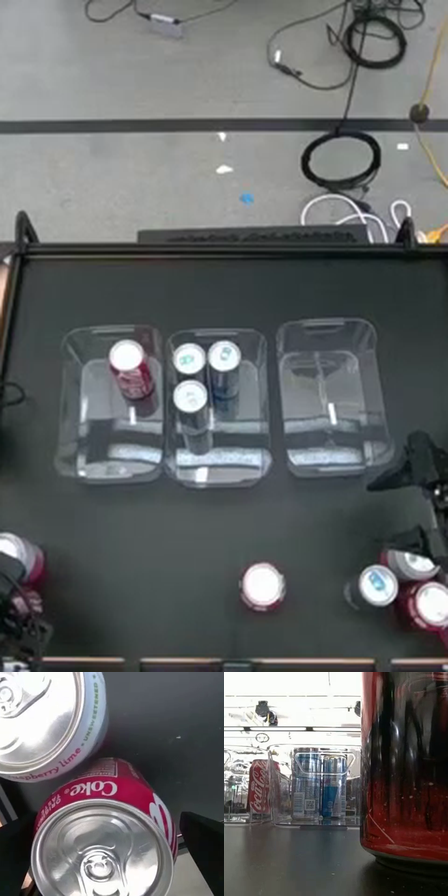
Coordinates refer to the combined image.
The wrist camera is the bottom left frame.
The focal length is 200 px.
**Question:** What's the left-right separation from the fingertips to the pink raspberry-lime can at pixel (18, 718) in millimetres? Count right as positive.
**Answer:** -35

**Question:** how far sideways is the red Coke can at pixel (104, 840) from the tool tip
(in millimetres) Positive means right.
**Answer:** -5

